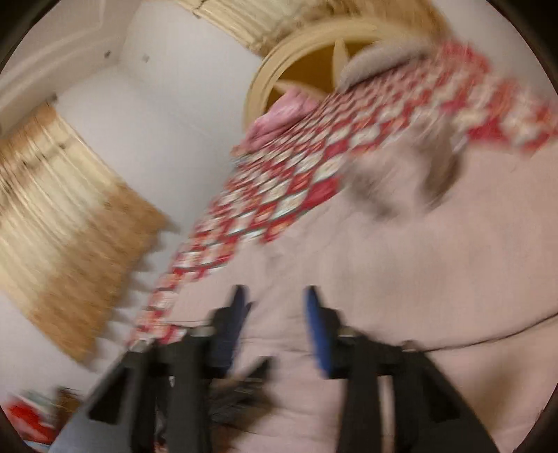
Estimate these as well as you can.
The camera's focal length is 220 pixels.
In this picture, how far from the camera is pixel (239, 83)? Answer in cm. 144.4 cm
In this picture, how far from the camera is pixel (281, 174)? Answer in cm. 71.0 cm
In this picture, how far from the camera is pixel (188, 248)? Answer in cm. 91.3 cm
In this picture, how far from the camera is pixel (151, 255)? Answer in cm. 156.9 cm
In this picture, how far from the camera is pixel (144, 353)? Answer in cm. 6.1 cm
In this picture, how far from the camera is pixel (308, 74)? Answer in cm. 119.5 cm
